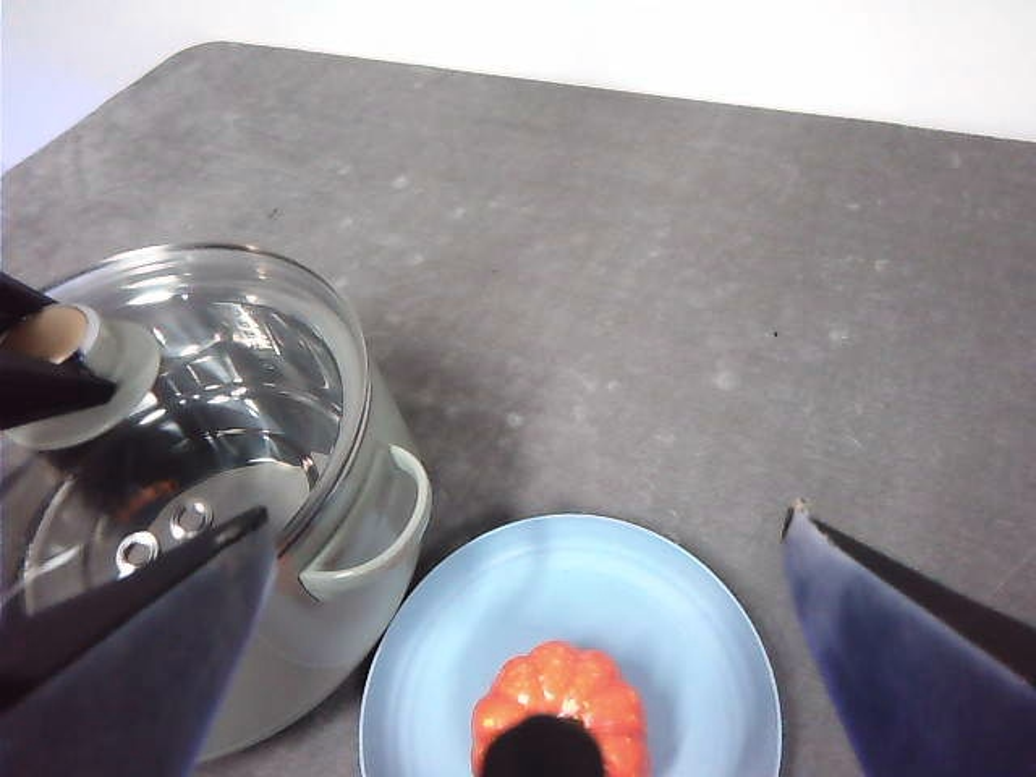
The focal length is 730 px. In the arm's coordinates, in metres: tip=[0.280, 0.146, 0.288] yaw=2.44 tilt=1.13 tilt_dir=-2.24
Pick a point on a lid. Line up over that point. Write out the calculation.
Lid: pixel (250, 416)
Spot straight below the gripper: (554, 739)
Error right in the picture: about -0.190 m
Error up in the picture: about 0.227 m
Picture right, in the arm's axes = (cos(yaw), sin(yaw)) = (cos(2.44), sin(2.44)) = (-0.764, 0.645)
Picture up, in the arm's axes = (-sin(yaw), cos(yaw)) = (-0.645, -0.764)
Move = error right * picture right + error up * picture up = -0.190 * (-0.764, 0.645) + 0.227 * (-0.645, -0.764) = (-0.001, -0.296) m
Goal = tip + move = (0.280, 0.146) + (-0.001, -0.296) = (0.279, -0.150) m
Length of the move = sqrt((-0.001)^2 + (-0.296)^2) = 0.296 m
Already lined up (within 0.02 m)? 0.296 >= 0.02, so no
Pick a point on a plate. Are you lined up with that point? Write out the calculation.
Plate: pixel (591, 581)
Spot straight below the gripper: (554, 739)
Error right in the picture: about 0.017 m
Error up in the picture: about 0.130 m
Picture right, in the arm's axes = (cos(yaw), sin(yaw)) = (cos(2.44), sin(2.44)) = (-0.764, 0.645)
Picture up, in the arm's axes = (-sin(yaw), cos(yaw)) = (-0.645, -0.764)
Move = error right * picture right + error up * picture up = 0.017 * (-0.764, 0.645) + 0.130 * (-0.645, -0.764) = (-0.097, -0.088) m
Goal = tip + move = (0.280, 0.146) + (-0.097, -0.088) = (0.183, 0.058) m
Length of the move = sqrt((-0.097)^2 + (-0.088)^2) = 0.131 m
Lined up (within 0.02 m)? 0.131 >= 0.02, so no
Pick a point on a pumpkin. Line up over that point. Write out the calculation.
Pumpkin: pixel (562, 680)
Spot straight below the gripper: (554, 739)
Error right in the picture: about 0.001 m
Error up in the picture: about 0.057 m
Picture right, in the arm's axes = (cos(yaw), sin(yaw)) = (cos(2.44), sin(2.44)) = (-0.764, 0.645)
Picture up, in the arm's axes = (-sin(yaw), cos(yaw)) = (-0.645, -0.764)
Move = error right * picture right + error up * picture up = 0.001 * (-0.764, 0.645) + 0.057 * (-0.645, -0.764) = (-0.038, -0.043) m
Goal = tip + move = (0.280, 0.146) + (-0.038, -0.043) = (0.242, 0.103) m
Length of the move = sqrt((-0.038)^2 + (-0.043)^2) = 0.057 m
Already lined up (within 0.02 m)? 0.057 >= 0.02, so no
